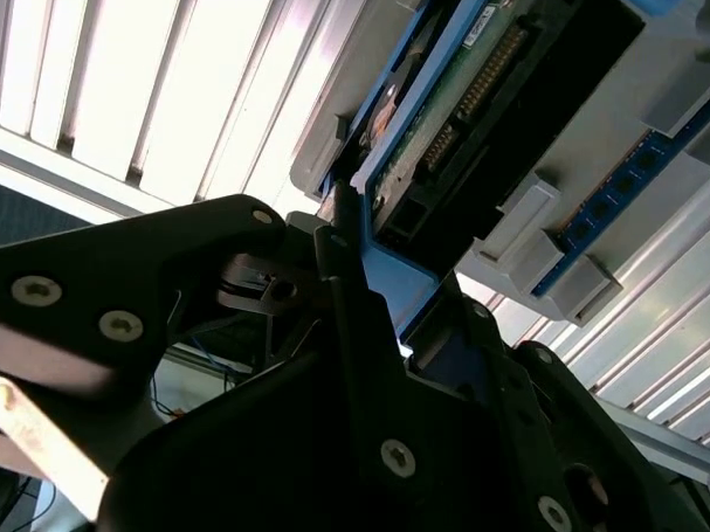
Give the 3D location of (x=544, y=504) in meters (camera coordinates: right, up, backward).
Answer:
(0.027, -0.034, -0.066)

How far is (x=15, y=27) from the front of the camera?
0.744 feet

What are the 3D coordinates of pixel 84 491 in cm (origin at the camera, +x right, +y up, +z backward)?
(-3.5, -2.9, -5.9)

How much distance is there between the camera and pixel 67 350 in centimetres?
6.0

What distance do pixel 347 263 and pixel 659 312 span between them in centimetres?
29.9

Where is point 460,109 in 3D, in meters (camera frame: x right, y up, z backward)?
(0.024, 0.035, -0.104)

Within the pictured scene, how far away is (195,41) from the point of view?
23.0 centimetres

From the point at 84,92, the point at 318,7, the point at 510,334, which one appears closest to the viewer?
the point at 318,7

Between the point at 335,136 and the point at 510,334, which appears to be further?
the point at 510,334

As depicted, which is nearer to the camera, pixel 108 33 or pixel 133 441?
pixel 133 441

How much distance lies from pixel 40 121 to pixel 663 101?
13.04 inches

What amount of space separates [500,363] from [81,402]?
7.6 cm

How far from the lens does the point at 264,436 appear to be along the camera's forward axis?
0.06 m

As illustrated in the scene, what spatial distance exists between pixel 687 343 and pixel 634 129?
0.18 m

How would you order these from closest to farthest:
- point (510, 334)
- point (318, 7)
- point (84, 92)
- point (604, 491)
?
point (604, 491)
point (318, 7)
point (84, 92)
point (510, 334)

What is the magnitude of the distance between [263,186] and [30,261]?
208 millimetres

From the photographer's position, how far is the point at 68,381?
62 millimetres

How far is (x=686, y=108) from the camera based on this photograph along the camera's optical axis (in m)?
0.22

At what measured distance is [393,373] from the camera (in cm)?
7.7

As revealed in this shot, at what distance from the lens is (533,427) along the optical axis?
0.08 m

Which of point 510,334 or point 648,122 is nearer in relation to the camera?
point 648,122

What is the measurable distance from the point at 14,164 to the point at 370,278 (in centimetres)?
25.7

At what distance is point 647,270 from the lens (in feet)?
0.98
